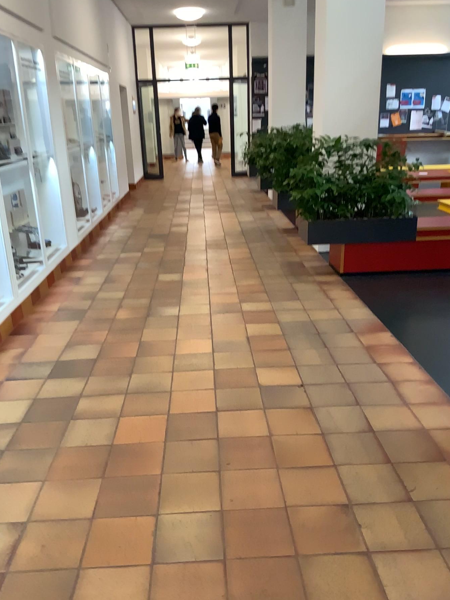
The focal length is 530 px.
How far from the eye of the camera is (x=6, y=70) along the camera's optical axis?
13.1ft

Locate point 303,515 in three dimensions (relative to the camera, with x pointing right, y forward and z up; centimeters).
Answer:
(30, 205, -83)

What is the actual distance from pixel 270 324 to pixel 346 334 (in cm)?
56

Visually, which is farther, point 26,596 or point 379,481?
point 379,481

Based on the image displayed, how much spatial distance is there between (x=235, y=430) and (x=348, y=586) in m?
1.01

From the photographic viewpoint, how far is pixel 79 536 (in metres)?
1.99

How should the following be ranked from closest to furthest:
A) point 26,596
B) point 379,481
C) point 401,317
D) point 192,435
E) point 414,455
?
point 26,596 → point 379,481 → point 414,455 → point 192,435 → point 401,317

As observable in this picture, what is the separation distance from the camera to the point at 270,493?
7.17 feet

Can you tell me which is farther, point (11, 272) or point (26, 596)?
point (11, 272)

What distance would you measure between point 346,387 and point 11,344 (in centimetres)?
230

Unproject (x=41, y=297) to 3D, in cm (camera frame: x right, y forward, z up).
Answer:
(-161, 468, 2)

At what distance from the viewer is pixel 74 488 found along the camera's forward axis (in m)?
2.25

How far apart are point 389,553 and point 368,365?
153 cm

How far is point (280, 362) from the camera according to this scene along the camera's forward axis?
11.0 ft

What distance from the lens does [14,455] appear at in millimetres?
2494

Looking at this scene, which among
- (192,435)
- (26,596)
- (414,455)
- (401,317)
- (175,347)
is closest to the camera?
(26,596)

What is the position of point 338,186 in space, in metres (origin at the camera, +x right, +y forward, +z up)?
(1.06, 4.97, 1.06)

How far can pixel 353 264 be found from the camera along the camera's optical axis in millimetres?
4952

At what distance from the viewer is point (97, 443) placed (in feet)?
8.41

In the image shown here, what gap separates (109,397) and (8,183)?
2.12m

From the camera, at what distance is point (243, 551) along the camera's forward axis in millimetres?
1896

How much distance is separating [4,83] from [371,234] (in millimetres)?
3280
